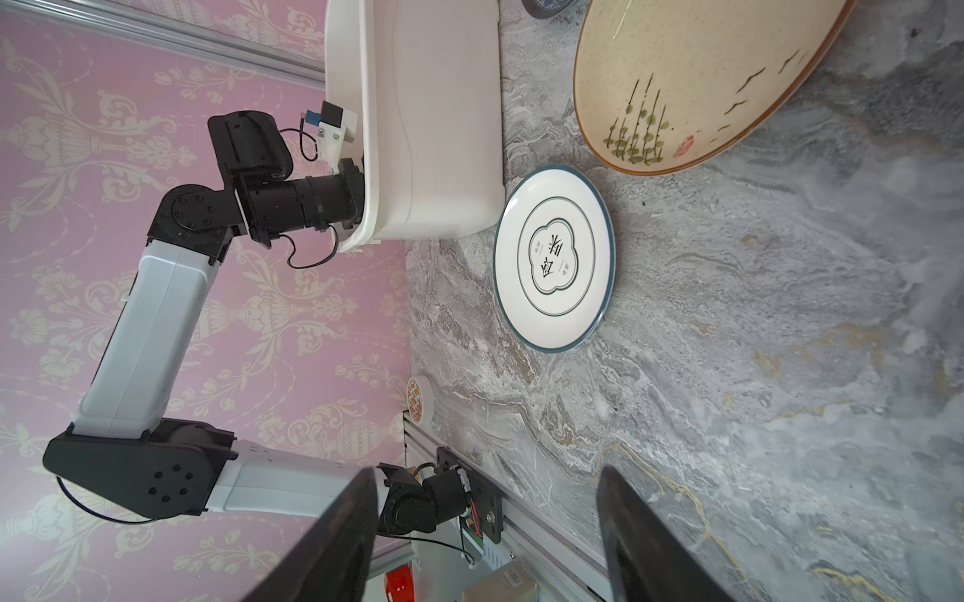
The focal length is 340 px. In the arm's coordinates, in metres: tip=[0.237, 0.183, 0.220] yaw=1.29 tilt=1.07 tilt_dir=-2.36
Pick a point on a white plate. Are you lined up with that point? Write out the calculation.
White plate: pixel (556, 259)
Going straight down, the gripper lands at: (780, 381)
Gap right in the picture: about -0.185 m
Gap up in the picture: about 0.081 m
Picture right, in the arm's axes = (cos(yaw), sin(yaw)) = (cos(1.29), sin(1.29)) = (0.277, 0.961)
Picture up, in the arm's axes = (-sin(yaw), cos(yaw)) = (-0.961, 0.277)
Move = gap right * picture right + gap up * picture up = -0.185 * (0.277, 0.961) + 0.081 * (-0.961, 0.277) = (-0.129, -0.155) m
New position = tip + move = (0.237, 0.183) + (-0.129, -0.155) = (0.108, 0.028) m
Length of the move = sqrt((-0.129)^2 + (-0.155)^2) = 0.202 m
Lined up (within 0.02 m)? 0.202 >= 0.02, so no
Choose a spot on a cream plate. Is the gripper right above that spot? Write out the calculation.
Cream plate: pixel (704, 79)
Going straight down, the gripper lands at: (780, 381)
Gap right in the picture: about -0.040 m
Gap up in the picture: about 0.187 m
Picture right, in the arm's axes = (cos(yaw), sin(yaw)) = (cos(1.29), sin(1.29)) = (0.277, 0.961)
Picture up, in the arm's axes = (-sin(yaw), cos(yaw)) = (-0.961, 0.277)
Move = gap right * picture right + gap up * picture up = -0.040 * (0.277, 0.961) + 0.187 * (-0.961, 0.277) = (-0.191, 0.013) m
New position = tip + move = (0.237, 0.183) + (-0.191, 0.013) = (0.046, 0.196) m
Length of the move = sqrt((-0.191)^2 + 0.013^2) = 0.191 m
Lined up (within 0.02 m)? 0.191 >= 0.02, so no
